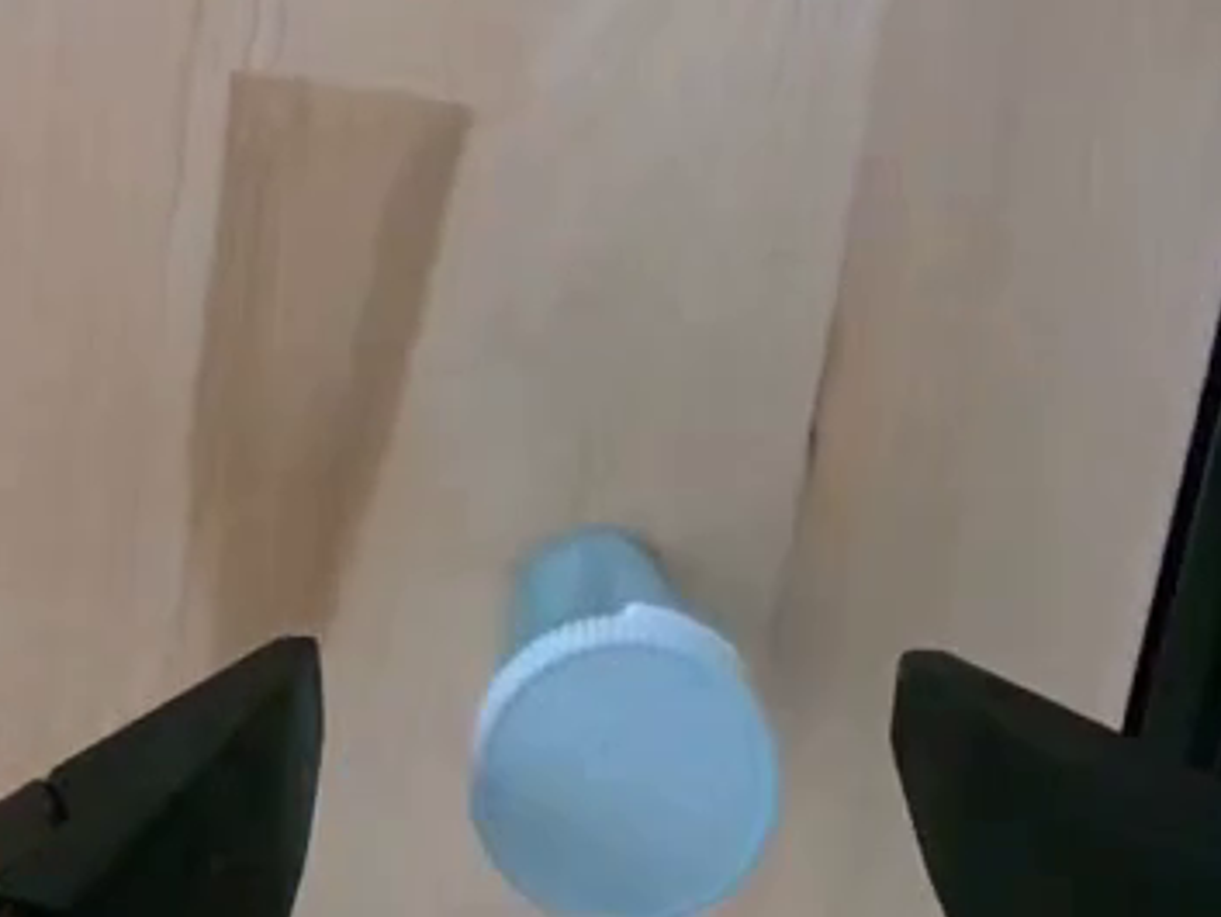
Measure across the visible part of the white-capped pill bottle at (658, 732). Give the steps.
Actual size: about 2.8 cm
Endpoints: (478, 709), (776, 748)
Apparent size = sqrt((776 - 478)^2 + (748 - 709)^2) = 301 px
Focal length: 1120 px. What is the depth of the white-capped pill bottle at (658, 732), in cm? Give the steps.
Depth = focal length * actual size / apparent size = 1120 * 2.8 / 301 = 10.4 cm
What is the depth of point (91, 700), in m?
0.17
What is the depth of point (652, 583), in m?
0.15
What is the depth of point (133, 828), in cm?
7.0
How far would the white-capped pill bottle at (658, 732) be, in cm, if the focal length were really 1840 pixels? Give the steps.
Depth = focal length * actual size / apparent size = 1840 * 2.8 / 301 = 17.1 cm
